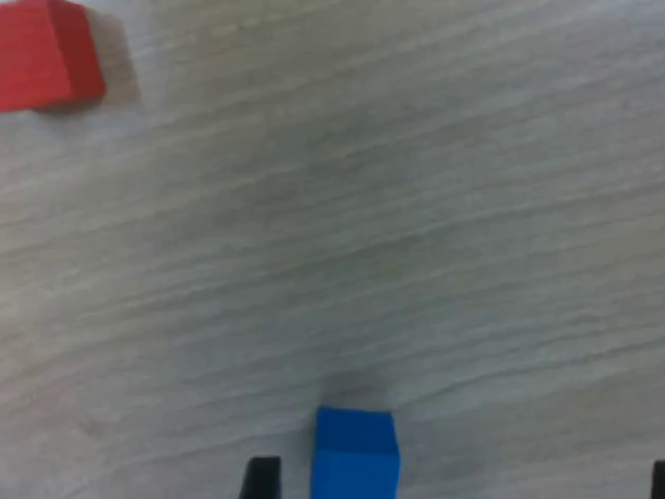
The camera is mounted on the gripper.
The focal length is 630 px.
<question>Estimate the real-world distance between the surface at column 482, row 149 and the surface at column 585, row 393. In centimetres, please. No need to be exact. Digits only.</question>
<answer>9</answer>
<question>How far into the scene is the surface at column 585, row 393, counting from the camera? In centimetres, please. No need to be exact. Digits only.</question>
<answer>21</answer>
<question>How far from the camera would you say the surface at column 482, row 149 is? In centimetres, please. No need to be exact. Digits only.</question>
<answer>19</answer>
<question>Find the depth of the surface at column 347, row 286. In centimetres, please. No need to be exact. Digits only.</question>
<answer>20</answer>
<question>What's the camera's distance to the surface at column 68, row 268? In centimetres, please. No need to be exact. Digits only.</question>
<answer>20</answer>
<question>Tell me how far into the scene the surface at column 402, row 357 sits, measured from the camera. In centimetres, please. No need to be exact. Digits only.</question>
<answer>21</answer>
